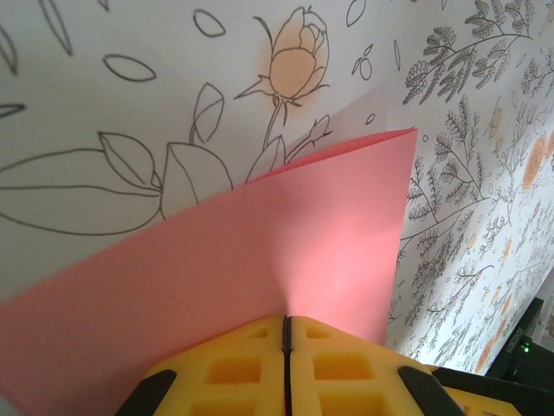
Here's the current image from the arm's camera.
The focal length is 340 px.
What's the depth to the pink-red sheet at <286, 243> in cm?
about 8.3 cm
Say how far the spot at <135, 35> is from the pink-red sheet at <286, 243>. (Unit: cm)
about 5.3 cm
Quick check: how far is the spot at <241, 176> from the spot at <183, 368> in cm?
about 3.9 cm
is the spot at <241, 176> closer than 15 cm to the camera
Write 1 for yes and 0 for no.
1
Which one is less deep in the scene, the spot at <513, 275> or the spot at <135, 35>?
the spot at <135, 35>
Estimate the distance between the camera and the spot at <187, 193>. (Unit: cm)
about 6.3 cm
